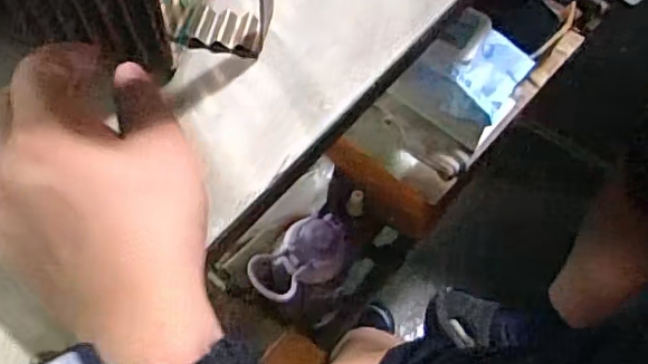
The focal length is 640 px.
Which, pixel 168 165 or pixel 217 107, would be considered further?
pixel 217 107

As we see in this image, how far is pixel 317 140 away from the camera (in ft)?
1.14

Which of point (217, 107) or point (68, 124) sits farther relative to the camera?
point (217, 107)

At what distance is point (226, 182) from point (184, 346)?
0.377ft

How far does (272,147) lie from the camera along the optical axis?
0.34m

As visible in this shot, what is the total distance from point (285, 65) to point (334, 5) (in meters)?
0.06

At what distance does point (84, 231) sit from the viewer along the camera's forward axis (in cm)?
24.2

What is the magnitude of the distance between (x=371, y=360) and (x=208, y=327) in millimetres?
413

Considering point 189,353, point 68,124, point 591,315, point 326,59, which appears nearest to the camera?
point 189,353

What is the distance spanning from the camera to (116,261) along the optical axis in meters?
0.24

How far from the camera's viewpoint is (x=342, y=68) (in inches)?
14.68

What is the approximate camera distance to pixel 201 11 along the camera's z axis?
38.0 cm

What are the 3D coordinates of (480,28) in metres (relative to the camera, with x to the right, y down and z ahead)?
(0.145, -0.142, 0.591)

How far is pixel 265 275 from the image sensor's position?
637 millimetres

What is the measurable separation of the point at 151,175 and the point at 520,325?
30.42 inches

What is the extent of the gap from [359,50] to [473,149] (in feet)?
0.84

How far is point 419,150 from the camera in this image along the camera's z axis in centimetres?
61.4

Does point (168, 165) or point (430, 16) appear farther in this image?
point (430, 16)

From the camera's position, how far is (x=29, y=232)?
252 millimetres

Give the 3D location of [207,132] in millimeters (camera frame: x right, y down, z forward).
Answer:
(-63, -27, 343)

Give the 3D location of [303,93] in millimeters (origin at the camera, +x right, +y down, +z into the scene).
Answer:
(-12, -50, 362)

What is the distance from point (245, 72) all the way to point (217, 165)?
0.07m

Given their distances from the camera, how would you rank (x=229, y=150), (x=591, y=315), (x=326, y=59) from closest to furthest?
(x=229, y=150), (x=326, y=59), (x=591, y=315)
